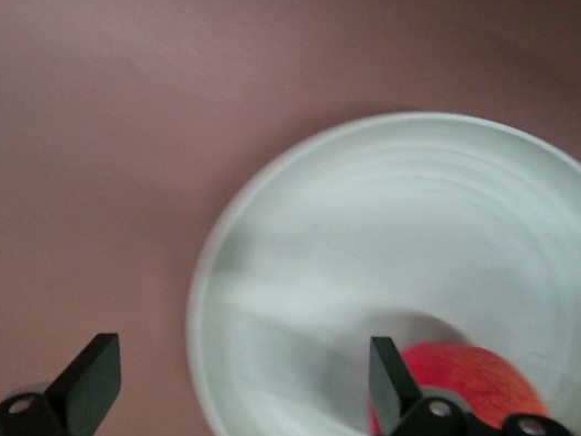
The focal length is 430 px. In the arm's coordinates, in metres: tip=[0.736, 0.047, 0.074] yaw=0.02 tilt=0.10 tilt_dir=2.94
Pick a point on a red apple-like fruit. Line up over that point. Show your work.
Red apple-like fruit: pixel (494, 387)
Spot straight below the gripper: (267, 287)
Gap right in the picture ~ 0.103 m
Gap up in the picture ~ -0.029 m
Picture right, in the arm's axes = (cos(yaw), sin(yaw)) = (cos(0.02), sin(0.02)) = (1.000, 0.020)
Picture up, in the arm's axes = (-sin(yaw), cos(yaw)) = (-0.020, 1.000)
Move = gap right * picture right + gap up * picture up = 0.103 * (1.000, 0.020) + (-0.029) * (-0.020, 1.000) = (0.104, -0.027) m
Goal = tip + move = (0.736, 0.047) + (0.104, -0.027) = (0.840, 0.020) m
Distance to move = sqrt(0.104**2 + (-0.027)**2) = 0.107 m
Lined up before moving (within 0.02 m)? 0.107 >= 0.02, so no
